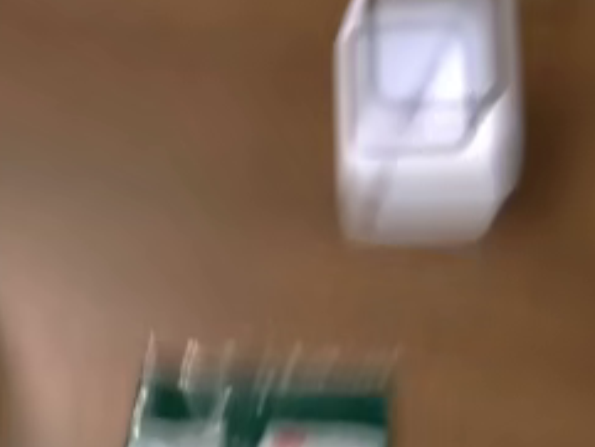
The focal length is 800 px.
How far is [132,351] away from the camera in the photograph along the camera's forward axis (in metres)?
0.441

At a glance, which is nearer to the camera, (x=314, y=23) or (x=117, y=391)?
(x=117, y=391)

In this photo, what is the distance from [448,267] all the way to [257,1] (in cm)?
24.2

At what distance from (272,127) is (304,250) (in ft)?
0.298

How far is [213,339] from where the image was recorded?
439 millimetres

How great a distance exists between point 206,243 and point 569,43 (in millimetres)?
261

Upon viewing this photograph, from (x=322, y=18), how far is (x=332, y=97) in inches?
2.72

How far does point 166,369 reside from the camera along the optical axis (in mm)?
434

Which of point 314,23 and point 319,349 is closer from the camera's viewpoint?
point 319,349

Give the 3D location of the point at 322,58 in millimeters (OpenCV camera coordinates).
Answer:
(17, -109, 525)

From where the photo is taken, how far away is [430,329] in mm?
424

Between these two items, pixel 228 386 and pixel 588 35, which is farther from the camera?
pixel 588 35

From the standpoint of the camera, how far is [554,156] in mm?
465

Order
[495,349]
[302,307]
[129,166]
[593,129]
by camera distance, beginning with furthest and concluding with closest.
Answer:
[129,166] > [593,129] > [302,307] > [495,349]

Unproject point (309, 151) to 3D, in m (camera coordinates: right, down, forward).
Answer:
(0.008, -0.044, 0.490)

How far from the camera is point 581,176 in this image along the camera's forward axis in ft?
1.495

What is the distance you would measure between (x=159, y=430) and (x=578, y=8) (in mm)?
369

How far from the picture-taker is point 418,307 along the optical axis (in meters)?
0.431

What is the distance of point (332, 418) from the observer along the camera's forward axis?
16.07 inches

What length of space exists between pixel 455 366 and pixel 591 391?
0.067m

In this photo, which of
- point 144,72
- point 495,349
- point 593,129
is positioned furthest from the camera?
point 144,72

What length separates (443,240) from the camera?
44.8 centimetres

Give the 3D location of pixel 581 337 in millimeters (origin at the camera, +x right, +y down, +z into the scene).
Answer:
(146, 58, 411)
